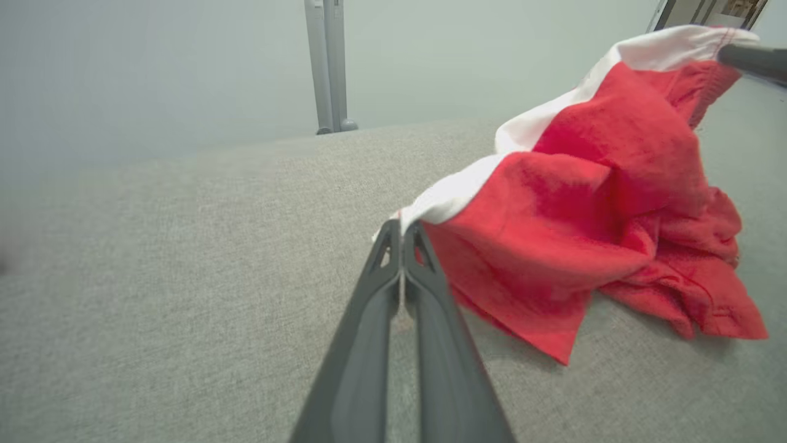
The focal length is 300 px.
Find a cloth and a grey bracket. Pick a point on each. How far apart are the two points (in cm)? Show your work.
Cloth: pixel (583, 213), depth ≈ 14.8 cm
Grey bracket: pixel (326, 16), depth ≈ 55.2 cm
Difference across the image ≈ 42.4 cm
Depth difference = 55.2 - 14.8 = 40.4 cm
Straight-line distance = √(difference across the image² + depth difference²) = √(42.4² + 40.4²) = 58.6 cm
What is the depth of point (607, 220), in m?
0.164
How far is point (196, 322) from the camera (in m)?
0.167
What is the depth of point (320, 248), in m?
0.213
